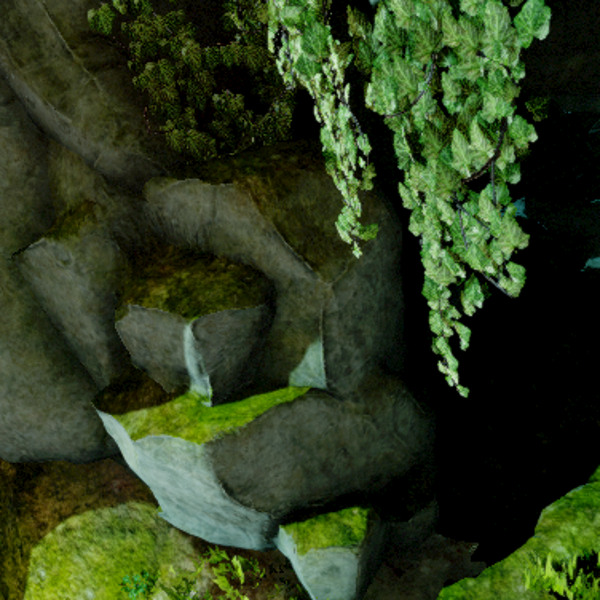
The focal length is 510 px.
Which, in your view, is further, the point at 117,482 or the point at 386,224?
the point at 117,482

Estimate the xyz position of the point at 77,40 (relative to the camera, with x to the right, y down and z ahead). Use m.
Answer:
(-2.19, -2.53, 5.26)

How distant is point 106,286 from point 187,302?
127 centimetres

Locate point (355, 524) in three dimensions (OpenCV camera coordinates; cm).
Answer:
(63, 257, 566)

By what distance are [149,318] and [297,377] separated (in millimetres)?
1696

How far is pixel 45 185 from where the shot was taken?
6.22 metres

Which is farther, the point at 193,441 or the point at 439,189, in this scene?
the point at 193,441

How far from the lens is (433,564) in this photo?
6430 mm

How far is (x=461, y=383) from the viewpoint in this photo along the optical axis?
29.0 ft

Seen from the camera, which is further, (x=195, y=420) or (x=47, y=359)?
(x=47, y=359)

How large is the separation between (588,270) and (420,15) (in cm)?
936

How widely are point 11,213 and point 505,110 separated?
5791 mm

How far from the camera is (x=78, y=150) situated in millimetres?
5636

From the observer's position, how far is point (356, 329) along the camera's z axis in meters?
5.60

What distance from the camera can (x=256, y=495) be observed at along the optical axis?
553 centimetres

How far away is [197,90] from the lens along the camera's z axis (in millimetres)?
5471

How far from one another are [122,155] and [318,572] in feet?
16.5

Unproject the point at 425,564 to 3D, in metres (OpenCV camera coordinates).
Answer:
(1.64, 3.47, 6.44)

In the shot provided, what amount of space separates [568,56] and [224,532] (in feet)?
19.7

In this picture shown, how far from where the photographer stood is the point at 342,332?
547 centimetres

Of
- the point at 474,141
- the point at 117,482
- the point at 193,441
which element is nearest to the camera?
the point at 474,141

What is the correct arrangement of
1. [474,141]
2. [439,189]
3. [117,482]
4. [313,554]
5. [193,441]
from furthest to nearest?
1. [117,482]
2. [313,554]
3. [193,441]
4. [439,189]
5. [474,141]

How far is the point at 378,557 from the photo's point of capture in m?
6.21
